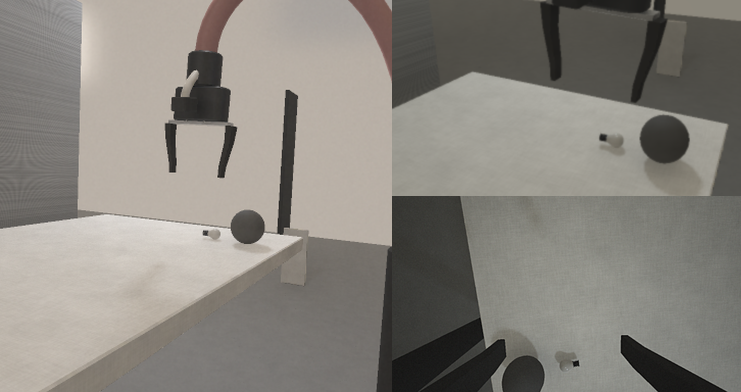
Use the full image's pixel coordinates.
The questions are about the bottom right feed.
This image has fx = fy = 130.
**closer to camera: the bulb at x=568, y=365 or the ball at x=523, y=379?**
the ball

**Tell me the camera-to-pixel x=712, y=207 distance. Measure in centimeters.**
24.2 cm

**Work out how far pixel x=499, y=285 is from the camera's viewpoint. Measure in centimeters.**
22.5 cm

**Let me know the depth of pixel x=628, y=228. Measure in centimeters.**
23.3 cm

